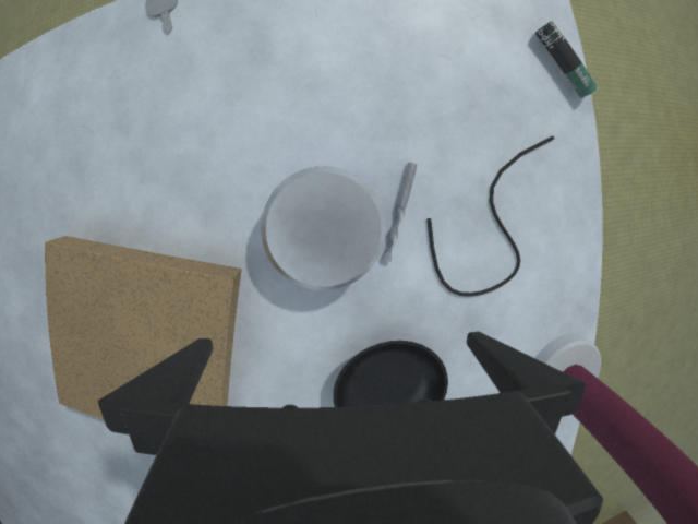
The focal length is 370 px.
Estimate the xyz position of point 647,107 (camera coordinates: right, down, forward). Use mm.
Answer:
(1068, -537, 939)

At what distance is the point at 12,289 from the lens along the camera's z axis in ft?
0.856

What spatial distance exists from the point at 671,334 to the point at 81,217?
190.2 cm

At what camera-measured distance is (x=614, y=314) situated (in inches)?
43.13

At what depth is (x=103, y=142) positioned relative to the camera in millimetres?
245

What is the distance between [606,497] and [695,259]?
129.6cm

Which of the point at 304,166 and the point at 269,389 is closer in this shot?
the point at 304,166

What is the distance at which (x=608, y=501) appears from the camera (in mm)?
1399

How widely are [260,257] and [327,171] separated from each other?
3.49 inches

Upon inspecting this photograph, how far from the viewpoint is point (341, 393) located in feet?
0.977

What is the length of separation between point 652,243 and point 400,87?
134.6 centimetres

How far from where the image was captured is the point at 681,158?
995mm

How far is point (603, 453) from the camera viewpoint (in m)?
1.274

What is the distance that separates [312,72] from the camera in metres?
0.252

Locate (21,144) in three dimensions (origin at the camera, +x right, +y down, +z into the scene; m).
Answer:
(-0.298, -0.109, 0.233)

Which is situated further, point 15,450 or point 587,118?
point 15,450
